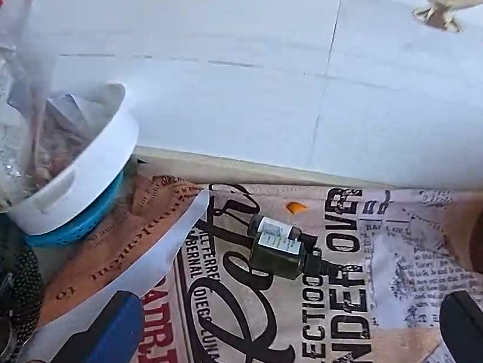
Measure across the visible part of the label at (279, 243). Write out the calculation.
Real size ≈ 4.1 cm
Opposite edges: (259, 237), (300, 250)
Size in pixels = √((300 - 259)² + (250 - 237)²) = 43 px
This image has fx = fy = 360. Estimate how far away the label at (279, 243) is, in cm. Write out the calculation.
Depth = focal length · real size / size in pixels = 360 · 4.1 / 43 = 34.3 cm
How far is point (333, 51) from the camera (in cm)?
31.1
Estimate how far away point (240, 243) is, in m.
0.370
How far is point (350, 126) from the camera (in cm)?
36.7
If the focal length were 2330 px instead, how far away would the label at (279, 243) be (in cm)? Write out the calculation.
Depth = focal length · real size / size in pixels = 2330 · 4.1 / 43 = 222.2 cm
